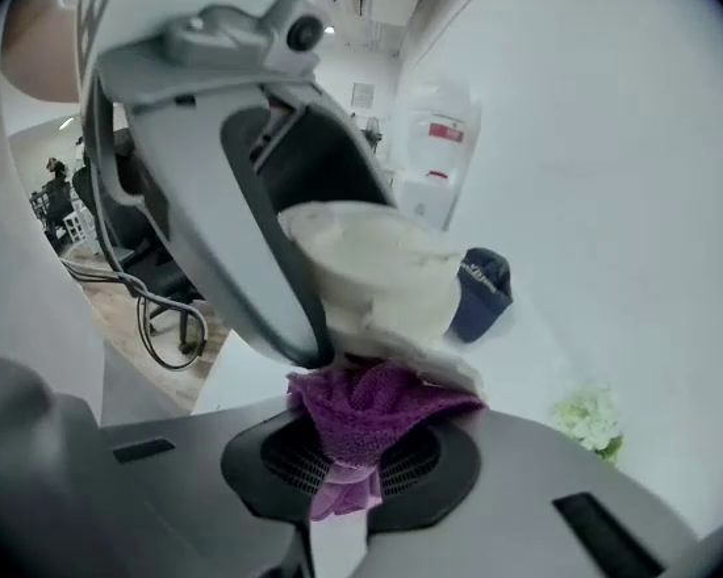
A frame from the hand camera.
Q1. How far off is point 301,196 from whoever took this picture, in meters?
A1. 0.130

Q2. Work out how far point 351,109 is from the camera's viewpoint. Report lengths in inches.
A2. 123.3

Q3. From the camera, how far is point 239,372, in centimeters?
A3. 20.5

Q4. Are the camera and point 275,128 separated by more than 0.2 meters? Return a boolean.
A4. False

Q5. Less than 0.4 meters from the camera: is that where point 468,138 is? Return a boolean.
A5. False

